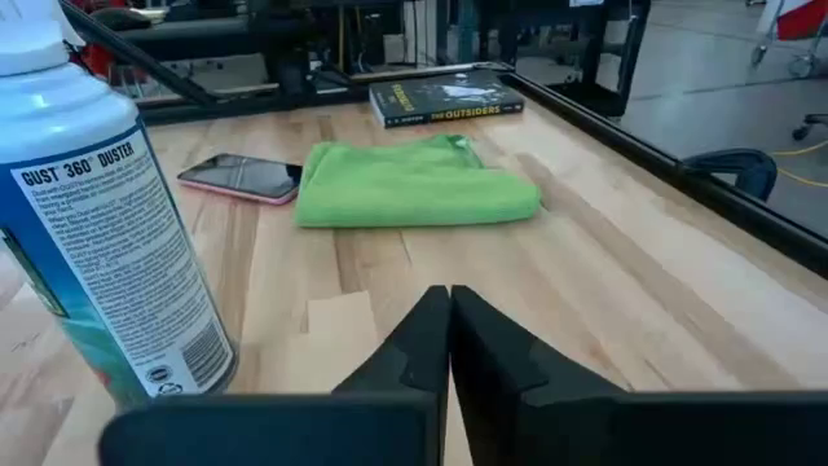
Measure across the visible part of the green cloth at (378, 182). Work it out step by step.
Physical size ~ 21.3 cm
Edges: (300, 185), (519, 178)
Apparent size = sqrt((519 - 300)**2 + (185 - 178)**2) = 219 px
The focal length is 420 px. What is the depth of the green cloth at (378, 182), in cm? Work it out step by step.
Depth = focal length * physical size / apparent size = 420 * 21.3 / 219 = 40.8 cm
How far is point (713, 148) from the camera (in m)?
2.458
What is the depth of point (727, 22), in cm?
411.4
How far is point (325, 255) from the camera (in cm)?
35.2
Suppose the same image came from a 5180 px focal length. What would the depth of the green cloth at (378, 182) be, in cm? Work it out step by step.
Depth = focal length * physical size / apparent size = 5180 * 21.3 / 219 = 503.8 cm
